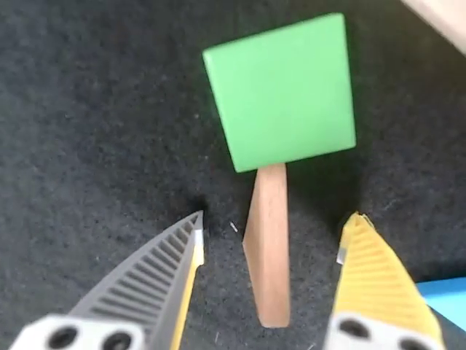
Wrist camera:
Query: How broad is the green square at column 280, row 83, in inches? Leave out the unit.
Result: 1.4
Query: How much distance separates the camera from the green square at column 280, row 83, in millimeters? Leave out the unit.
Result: 87
